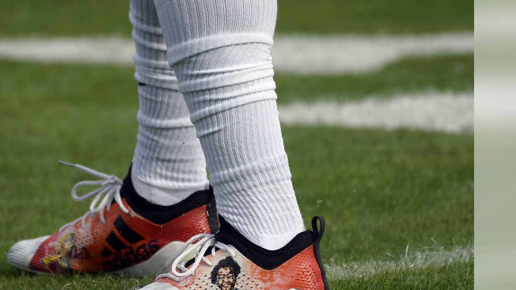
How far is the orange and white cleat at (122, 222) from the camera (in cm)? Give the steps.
Edges: (8, 262), (212, 192)
Real size ~ 26.6 cm
Size in the image = sqrt((212 - 8)**2 + (262 - 192)**2) = 216 px
Focal length ~ 7580 px
Depth = focal length * real size / size in the image = 7580 * 26.6 / 216 = 933.5 cm
